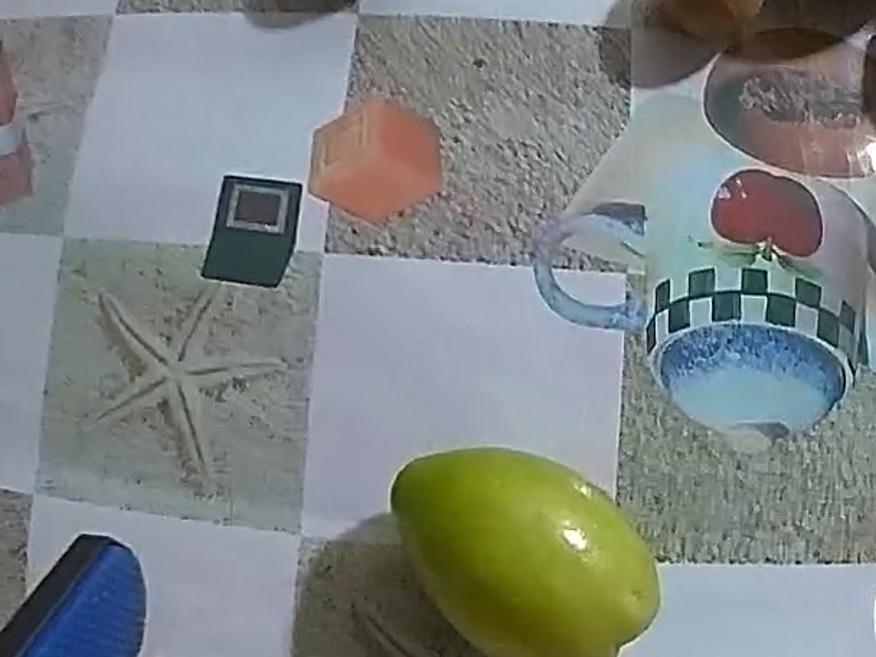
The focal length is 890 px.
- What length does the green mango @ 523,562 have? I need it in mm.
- roughly 51 mm
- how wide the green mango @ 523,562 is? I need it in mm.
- roughly 36 mm
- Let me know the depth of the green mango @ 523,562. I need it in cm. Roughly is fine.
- roughly 15 cm
